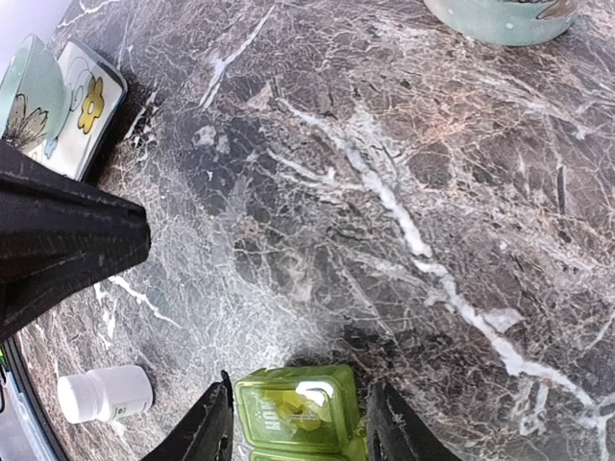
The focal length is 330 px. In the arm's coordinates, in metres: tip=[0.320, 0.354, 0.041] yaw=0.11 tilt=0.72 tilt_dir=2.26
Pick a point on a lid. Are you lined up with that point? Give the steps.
Lid: at (75, 389)
Where the gripper would land if lowered vertically: (304, 394)
Error right in the image: about -0.114 m
Error up in the image: about -0.022 m
Image right, in the arm's axes = (cos(yaw), sin(yaw)) = (cos(0.11), sin(0.11)) = (0.994, 0.110)
Image up, in the arm's axes = (-sin(yaw), cos(yaw)) = (-0.110, 0.994)
Move = error right * image right + error up * image up = -0.114 * (0.994, 0.110) + (-0.022) * (-0.110, 0.994) = (-0.111, -0.034) m
Target = tip + move = (0.320, 0.354) + (-0.111, -0.034) = (0.209, 0.320) m
Distance to move = sqrt((-0.111)^2 + (-0.034)^2) = 0.116 m
Lined up (within 0.02 m)? 0.116 >= 0.02, so no
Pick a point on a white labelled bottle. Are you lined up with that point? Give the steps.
White labelled bottle: at (106, 394)
Where the gripper would land if lowered vertically: (304, 394)
Error right in the image: about -0.109 m
Error up in the image: about -0.025 m
Image right, in the arm's axes = (cos(yaw), sin(yaw)) = (cos(0.11), sin(0.11)) = (0.994, 0.110)
Image up, in the arm's axes = (-sin(yaw), cos(yaw)) = (-0.110, 0.994)
Move = error right * image right + error up * image up = -0.109 * (0.994, 0.110) + (-0.025) * (-0.110, 0.994) = (-0.106, -0.037) m
Target = tip + move = (0.320, 0.354) + (-0.106, -0.037) = (0.214, 0.317) m
Distance to move = sqrt((-0.106)^2 + (-0.037)^2) = 0.112 m
Lined up (within 0.02 m)? 0.112 >= 0.02, so no
